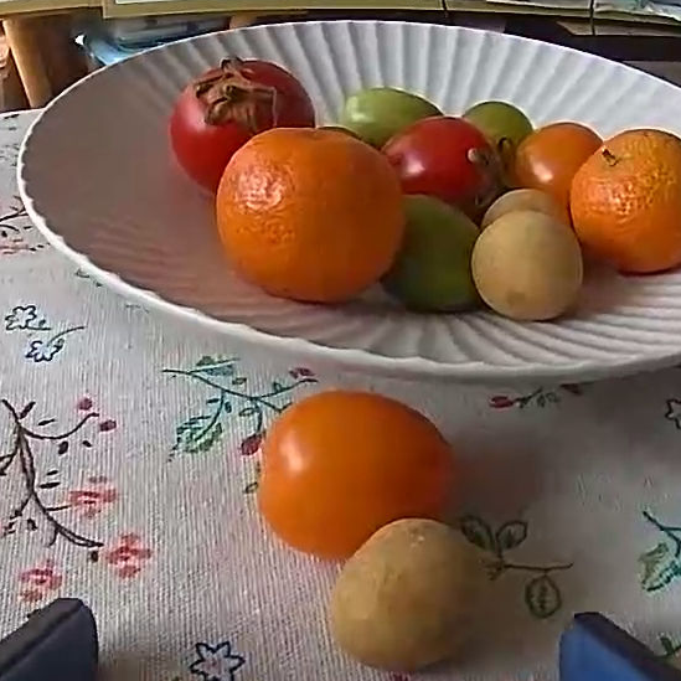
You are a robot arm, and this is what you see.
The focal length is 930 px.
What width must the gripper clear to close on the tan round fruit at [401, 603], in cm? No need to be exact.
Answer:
Around 2 cm
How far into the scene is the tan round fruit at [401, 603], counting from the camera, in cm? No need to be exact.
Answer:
Around 15 cm
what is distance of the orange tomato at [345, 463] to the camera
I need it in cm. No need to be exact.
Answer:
Around 16 cm
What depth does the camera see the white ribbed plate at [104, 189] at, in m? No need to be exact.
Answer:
Around 0.22 m
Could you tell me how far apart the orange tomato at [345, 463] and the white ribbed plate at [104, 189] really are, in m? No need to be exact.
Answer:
Around 0.11 m
